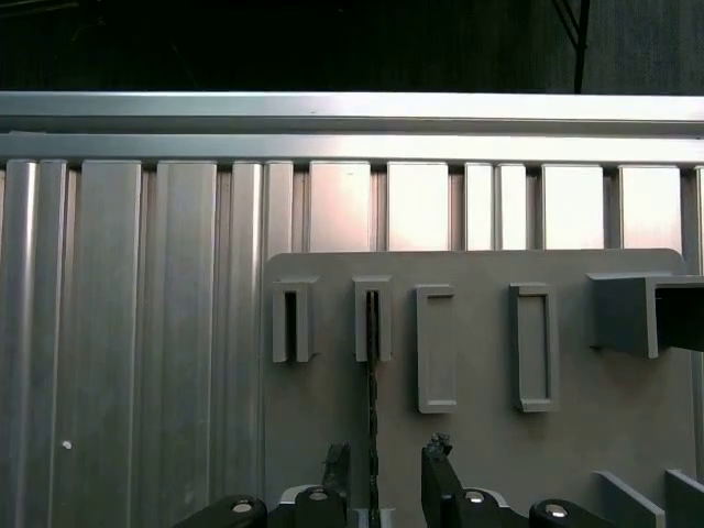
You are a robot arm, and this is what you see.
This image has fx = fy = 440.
**What is the depth value of the grey holder block at x=386, y=319?**
19.3 cm

**How far into the scene is the point at x=196, y=253, counting from the camera?**
22.0 cm

**camera to the grey tray at x=308, y=417 distance pls**
21.2 cm

**How much distance separates the camera from the point at x=143, y=165?**
22.3 cm

**Estimate the true distance between the point at x=127, y=416 and the grey holder block at x=386, y=319.**
14.1 cm

**Are the camera and the point at x=257, y=373 separated by more than 10 cm?**
yes

